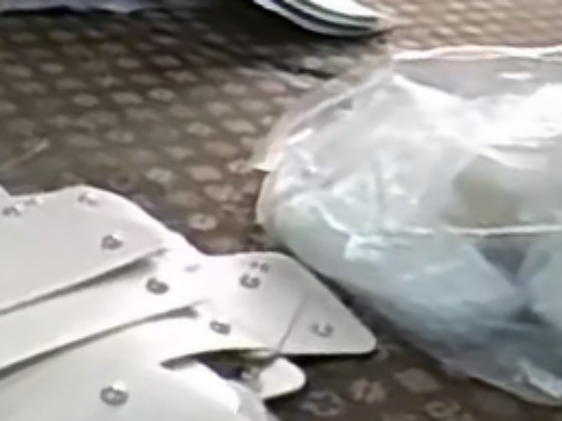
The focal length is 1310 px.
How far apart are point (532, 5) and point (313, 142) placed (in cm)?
61.7

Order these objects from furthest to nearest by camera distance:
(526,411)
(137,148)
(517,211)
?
(137,148), (517,211), (526,411)

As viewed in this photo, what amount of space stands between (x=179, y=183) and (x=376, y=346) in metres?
0.206

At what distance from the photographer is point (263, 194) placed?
2.854ft

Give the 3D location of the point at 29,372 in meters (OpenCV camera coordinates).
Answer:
(-0.113, 0.073, 0.586)

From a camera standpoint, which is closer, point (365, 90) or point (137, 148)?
point (365, 90)

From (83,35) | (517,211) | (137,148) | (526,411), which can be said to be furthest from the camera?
(83,35)

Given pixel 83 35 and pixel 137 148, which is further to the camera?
pixel 83 35

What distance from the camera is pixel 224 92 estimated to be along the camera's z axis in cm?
104.6

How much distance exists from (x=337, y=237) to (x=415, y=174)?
0.066 meters

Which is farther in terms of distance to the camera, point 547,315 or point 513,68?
point 513,68

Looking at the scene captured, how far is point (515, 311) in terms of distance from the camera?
810 mm

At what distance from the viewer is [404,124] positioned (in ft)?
2.748

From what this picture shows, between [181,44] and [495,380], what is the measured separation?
49.1 cm

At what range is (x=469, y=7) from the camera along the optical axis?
1.374 m

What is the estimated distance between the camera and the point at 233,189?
90.4 centimetres

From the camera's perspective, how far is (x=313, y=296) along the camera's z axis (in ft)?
2.629

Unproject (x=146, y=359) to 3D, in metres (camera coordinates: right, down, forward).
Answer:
(-0.064, 0.071, 0.623)

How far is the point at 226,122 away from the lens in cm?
99.4

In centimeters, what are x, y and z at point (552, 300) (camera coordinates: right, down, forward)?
(16.4, 5.4, 79.9)

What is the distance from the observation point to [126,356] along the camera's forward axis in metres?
0.617

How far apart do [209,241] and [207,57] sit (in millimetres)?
303

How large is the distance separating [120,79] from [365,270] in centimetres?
32.6
